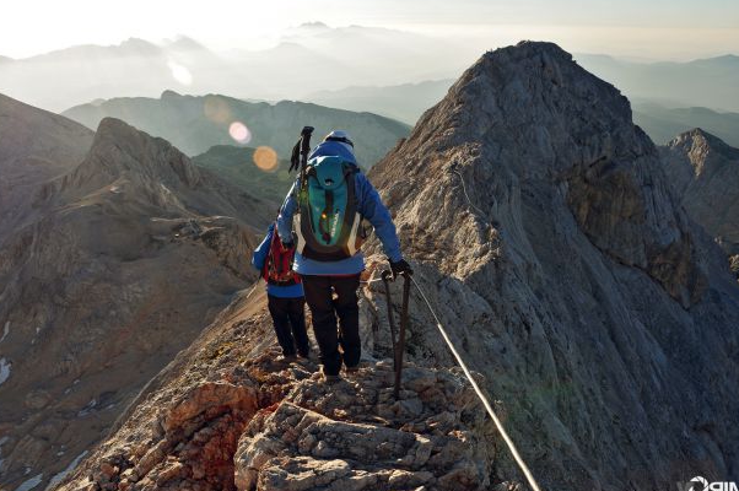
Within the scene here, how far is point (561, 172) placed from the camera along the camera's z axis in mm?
20975

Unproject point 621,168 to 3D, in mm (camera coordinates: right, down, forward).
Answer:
(10475, -3185, 23145)

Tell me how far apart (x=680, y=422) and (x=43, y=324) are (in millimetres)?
25579

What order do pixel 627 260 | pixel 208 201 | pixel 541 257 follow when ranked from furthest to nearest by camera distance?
pixel 208 201
pixel 627 260
pixel 541 257

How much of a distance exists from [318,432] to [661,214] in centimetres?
2438

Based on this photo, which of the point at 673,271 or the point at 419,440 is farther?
the point at 673,271

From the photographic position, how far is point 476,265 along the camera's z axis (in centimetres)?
1137

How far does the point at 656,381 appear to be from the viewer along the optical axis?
1799 centimetres

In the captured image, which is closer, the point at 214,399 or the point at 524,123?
the point at 214,399

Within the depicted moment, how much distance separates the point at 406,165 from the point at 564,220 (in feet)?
19.8

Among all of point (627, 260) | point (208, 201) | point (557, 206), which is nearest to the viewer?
point (557, 206)

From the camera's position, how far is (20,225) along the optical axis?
45516 millimetres

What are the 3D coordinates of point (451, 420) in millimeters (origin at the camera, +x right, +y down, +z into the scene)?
(764, 1636, 5214)

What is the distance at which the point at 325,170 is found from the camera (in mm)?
5570

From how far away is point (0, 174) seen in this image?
175 ft

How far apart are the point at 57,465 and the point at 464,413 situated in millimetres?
16587

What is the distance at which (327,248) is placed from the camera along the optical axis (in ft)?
18.7

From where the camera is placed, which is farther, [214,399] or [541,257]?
[541,257]

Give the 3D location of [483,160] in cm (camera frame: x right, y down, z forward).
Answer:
(318, -239, 1563)

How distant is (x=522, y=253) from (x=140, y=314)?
1760 centimetres

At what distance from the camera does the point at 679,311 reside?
24765mm

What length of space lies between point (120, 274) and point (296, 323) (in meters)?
21.9

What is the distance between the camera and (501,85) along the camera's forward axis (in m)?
22.2
